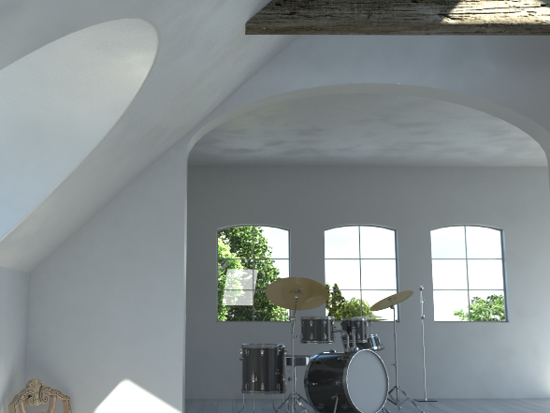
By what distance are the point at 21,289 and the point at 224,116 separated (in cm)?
179

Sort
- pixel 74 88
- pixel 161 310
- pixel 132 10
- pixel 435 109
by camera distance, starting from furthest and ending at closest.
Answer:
pixel 435 109 > pixel 161 310 > pixel 74 88 > pixel 132 10

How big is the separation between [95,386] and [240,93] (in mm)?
2171

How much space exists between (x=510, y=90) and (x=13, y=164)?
3417mm

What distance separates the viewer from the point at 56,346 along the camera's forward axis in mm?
5426

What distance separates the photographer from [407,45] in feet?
19.0

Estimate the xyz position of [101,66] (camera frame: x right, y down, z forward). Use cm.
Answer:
(-82, -66, 385)

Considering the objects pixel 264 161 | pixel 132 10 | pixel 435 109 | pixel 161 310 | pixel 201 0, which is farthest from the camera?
pixel 264 161

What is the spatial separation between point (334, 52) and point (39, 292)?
2582 mm

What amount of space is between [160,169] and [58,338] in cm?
130

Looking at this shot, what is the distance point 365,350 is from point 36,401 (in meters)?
4.07

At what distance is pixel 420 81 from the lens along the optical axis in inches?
227

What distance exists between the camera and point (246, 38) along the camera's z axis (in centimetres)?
475

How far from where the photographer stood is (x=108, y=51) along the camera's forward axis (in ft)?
12.2

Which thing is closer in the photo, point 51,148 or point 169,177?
point 51,148

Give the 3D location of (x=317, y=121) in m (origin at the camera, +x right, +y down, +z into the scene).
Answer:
(0.43, -0.86, 8.35)

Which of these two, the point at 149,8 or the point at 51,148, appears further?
the point at 51,148

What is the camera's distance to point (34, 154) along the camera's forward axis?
4242 mm

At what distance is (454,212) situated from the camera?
10927 millimetres

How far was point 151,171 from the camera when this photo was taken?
18.4 feet

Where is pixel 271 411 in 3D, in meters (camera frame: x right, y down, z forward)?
(-0.04, 2.21, 9.13)

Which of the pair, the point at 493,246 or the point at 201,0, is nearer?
the point at 201,0

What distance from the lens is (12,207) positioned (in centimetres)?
432
